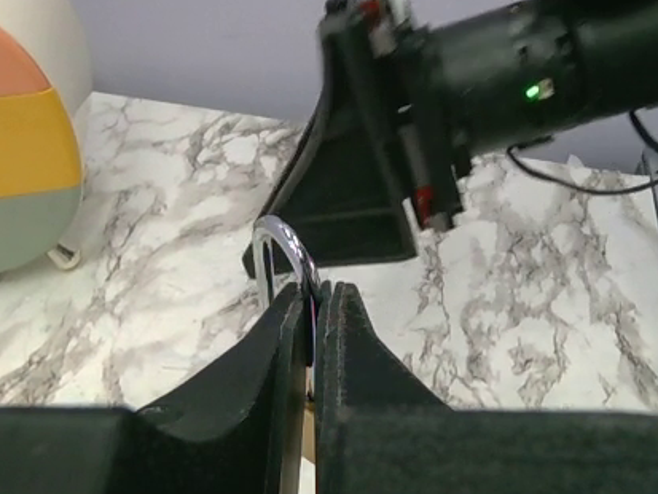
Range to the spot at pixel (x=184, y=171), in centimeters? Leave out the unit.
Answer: 65.2
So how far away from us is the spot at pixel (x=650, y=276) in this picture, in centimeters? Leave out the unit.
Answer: 54.0
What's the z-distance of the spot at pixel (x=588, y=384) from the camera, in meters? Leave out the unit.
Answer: 0.458
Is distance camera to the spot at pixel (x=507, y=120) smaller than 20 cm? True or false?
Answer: false
